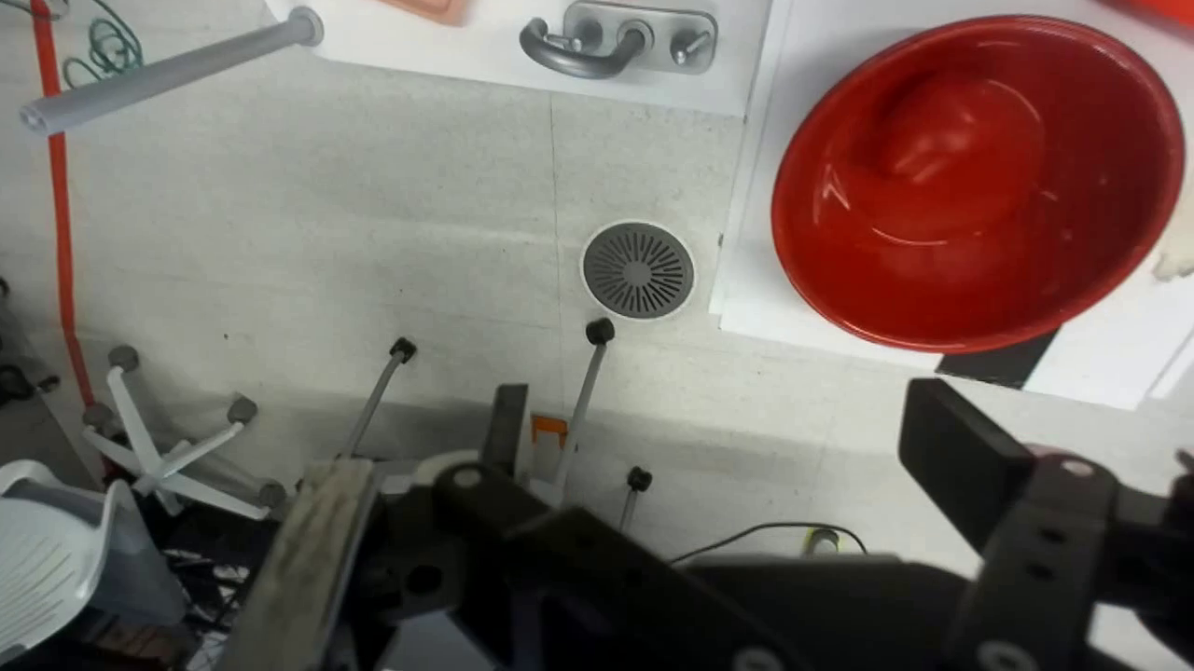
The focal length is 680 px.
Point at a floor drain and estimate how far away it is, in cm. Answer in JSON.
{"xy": [636, 264], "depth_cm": 140.9}
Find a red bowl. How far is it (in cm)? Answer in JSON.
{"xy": [980, 178], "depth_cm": 32.3}
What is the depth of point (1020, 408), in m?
1.400
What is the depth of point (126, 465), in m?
2.162
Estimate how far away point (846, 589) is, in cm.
9.1
